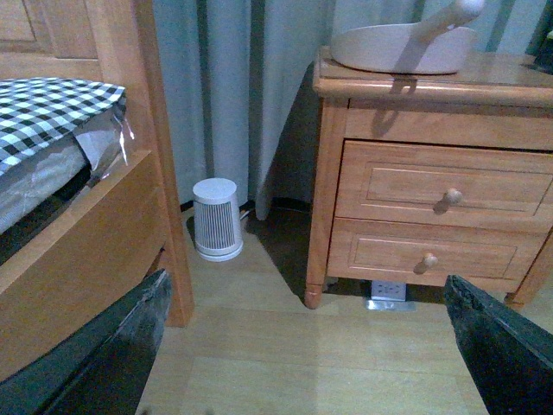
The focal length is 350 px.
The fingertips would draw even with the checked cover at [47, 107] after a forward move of 275 millimetres.
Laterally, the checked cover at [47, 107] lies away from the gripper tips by 239 millimetres to the left.
